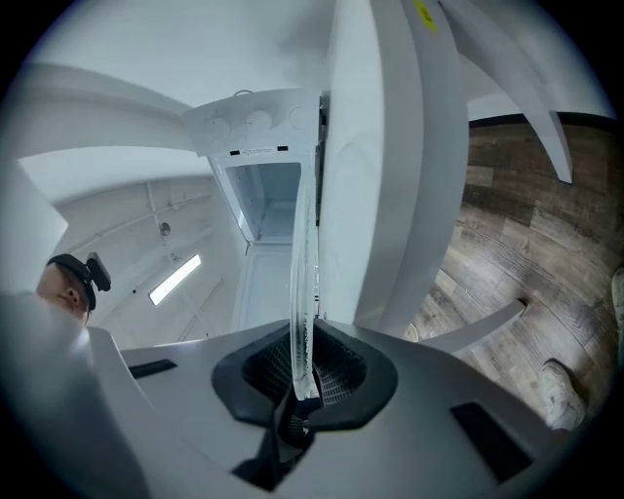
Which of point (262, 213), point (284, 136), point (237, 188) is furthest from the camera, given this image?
point (262, 213)

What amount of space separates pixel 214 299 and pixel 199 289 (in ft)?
2.657

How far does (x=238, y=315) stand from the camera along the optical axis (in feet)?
1.282

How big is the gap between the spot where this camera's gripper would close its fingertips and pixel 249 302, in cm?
37.5

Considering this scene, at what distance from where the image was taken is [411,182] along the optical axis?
6.5 cm

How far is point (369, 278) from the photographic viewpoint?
86 millimetres

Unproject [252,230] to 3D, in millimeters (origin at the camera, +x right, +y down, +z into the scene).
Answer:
(-203, -63, 478)

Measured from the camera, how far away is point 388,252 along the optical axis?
8.0 cm

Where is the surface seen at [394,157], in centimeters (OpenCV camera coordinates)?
(4.0, -4.4, 5.8)

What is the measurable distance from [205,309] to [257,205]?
4.278 meters

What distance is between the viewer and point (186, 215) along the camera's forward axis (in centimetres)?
247.5

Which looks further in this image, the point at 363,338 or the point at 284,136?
the point at 284,136

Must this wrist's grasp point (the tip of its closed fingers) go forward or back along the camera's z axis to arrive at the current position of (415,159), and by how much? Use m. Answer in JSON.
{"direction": "back", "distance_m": 0.047}

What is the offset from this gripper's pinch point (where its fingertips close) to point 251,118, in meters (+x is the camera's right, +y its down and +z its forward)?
(-0.091, -0.266, 0.075)

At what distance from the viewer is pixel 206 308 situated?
3363 mm

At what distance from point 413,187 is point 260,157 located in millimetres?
307

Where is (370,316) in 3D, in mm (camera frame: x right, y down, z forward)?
(46, 53, 103)

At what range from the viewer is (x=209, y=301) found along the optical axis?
3516 millimetres

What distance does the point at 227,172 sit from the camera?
29.4 centimetres

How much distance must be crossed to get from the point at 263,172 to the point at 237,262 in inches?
156.76

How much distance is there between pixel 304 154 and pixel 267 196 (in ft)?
1.311

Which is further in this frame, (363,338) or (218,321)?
(218,321)

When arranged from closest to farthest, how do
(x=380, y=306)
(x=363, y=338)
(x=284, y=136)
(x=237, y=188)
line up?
(x=363, y=338) < (x=380, y=306) < (x=284, y=136) < (x=237, y=188)

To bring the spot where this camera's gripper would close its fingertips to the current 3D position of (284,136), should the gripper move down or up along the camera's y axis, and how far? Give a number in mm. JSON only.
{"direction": "up", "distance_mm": 252}

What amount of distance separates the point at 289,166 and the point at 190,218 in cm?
332.0

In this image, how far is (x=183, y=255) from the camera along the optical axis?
8.190ft
